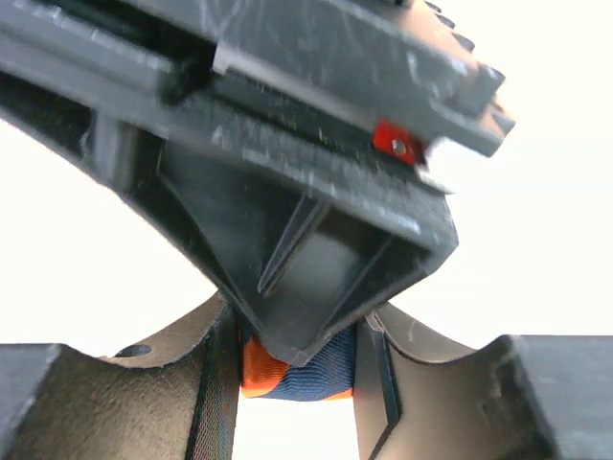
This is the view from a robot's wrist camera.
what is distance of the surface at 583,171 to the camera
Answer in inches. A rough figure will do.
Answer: Maybe 6 in.
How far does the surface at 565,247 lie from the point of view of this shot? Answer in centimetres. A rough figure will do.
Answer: Somewhere near 15 cm.
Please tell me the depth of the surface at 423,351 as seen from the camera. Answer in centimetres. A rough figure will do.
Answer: Maybe 7 cm.
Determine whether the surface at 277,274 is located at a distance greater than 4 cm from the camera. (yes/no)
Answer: Yes
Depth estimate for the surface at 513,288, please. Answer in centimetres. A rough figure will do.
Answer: About 15 cm.
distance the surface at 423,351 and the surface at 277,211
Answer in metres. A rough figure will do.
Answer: Just about 0.04 m.
